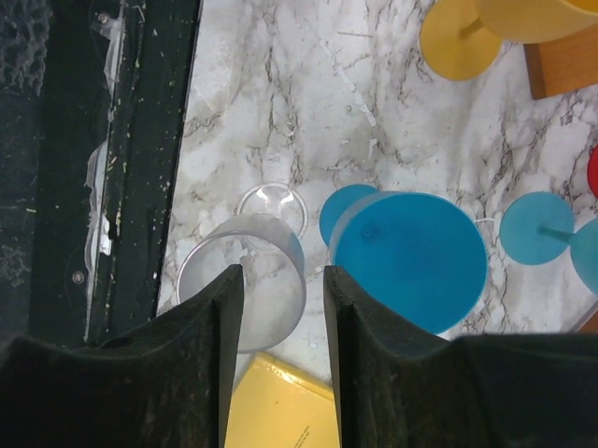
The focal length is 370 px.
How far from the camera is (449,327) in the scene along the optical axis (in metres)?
0.203

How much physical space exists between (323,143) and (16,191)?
0.295 metres

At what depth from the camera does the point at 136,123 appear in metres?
0.339

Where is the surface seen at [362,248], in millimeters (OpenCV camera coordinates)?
(48, 18, 289)

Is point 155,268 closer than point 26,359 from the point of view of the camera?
No

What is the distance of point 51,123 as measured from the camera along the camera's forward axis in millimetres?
335

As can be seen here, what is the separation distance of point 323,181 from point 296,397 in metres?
0.222

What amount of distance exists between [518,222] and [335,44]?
0.803 feet

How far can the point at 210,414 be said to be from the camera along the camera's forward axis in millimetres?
88

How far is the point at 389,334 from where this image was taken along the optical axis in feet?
0.257

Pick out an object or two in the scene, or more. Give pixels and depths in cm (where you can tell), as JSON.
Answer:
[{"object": "clear stemmed wine glass", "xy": [245, 285]}, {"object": "blue plastic goblet", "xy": [411, 261], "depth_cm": 25.0}]

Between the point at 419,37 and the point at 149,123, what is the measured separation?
0.259m

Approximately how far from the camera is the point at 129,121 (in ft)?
1.112

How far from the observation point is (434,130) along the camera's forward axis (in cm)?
34.5

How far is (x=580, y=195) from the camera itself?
0.359m

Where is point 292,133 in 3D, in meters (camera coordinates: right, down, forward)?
(-0.007, -0.087, 0.344)

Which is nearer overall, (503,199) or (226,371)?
(226,371)
